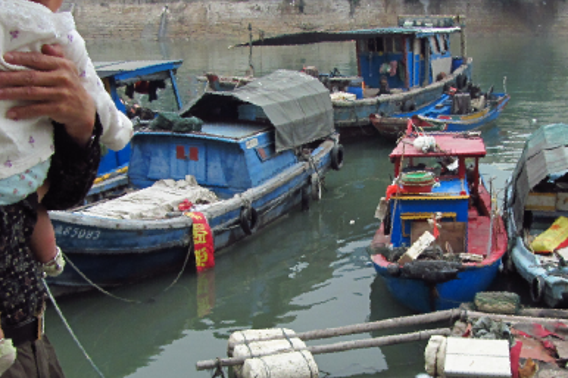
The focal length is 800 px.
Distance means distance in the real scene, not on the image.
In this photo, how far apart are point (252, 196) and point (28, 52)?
11181mm

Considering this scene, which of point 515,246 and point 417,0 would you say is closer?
point 515,246

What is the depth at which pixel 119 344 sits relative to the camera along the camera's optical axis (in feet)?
32.0

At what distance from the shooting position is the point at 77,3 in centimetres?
5032

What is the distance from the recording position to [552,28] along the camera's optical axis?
4543 cm

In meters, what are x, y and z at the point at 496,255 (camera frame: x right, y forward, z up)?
(2.65, 9.81, -0.82)

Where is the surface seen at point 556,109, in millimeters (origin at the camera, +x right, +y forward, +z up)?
(8580, 24970, 2489)

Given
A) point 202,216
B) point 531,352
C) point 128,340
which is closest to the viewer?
point 531,352

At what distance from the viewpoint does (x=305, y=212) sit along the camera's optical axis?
15206 mm

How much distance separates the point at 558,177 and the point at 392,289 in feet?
10.1

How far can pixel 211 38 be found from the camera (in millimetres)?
47776

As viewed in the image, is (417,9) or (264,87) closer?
(264,87)

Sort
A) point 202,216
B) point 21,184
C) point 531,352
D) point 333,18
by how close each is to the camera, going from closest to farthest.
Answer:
point 21,184 < point 531,352 < point 202,216 < point 333,18

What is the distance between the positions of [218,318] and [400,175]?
306 centimetres

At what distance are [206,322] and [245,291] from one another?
1.20 m

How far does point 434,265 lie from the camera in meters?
9.13

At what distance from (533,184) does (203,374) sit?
16.3ft

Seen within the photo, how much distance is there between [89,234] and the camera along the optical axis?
33.6 feet

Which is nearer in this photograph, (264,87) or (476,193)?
(476,193)

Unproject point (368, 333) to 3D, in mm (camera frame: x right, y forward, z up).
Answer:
(1045, 9738, -1780)

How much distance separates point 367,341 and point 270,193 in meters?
5.75

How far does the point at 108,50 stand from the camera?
150 feet

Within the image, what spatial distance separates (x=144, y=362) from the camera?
9294mm
